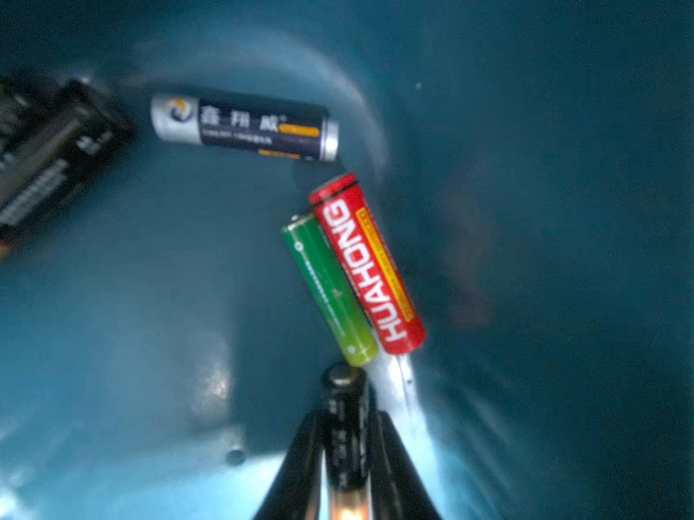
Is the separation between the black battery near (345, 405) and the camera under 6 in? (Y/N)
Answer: Y
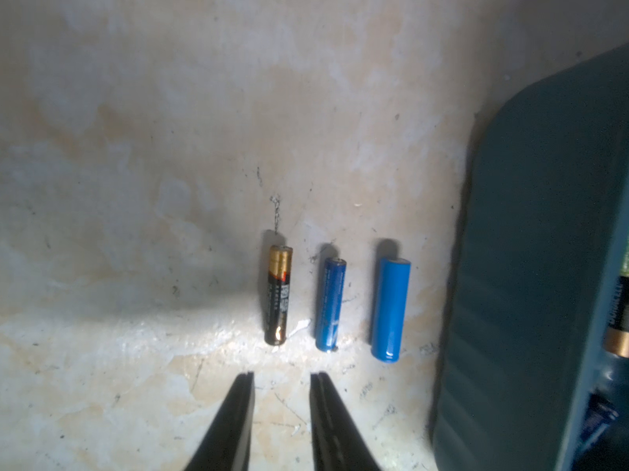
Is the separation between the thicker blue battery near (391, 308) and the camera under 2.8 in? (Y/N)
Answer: N
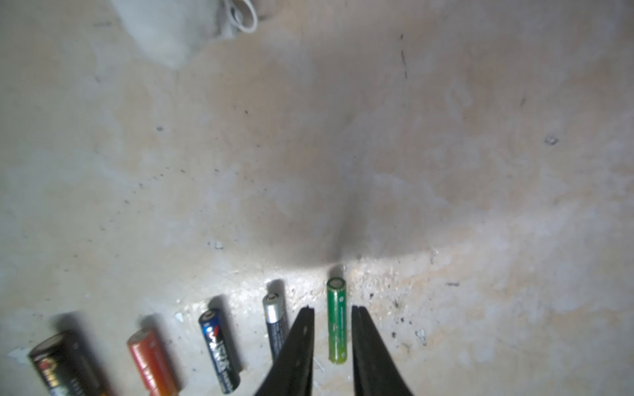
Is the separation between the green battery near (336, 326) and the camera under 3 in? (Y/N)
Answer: N
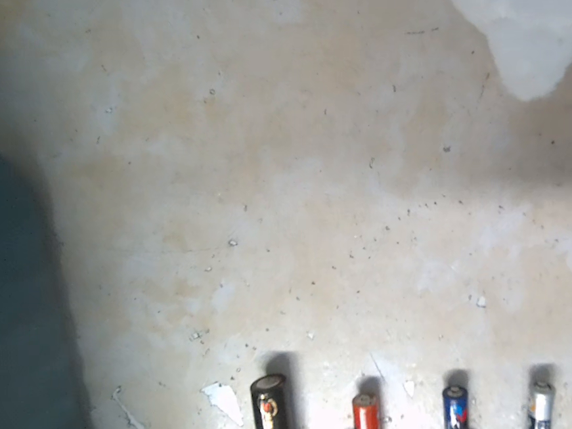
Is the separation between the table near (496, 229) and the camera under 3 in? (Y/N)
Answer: N
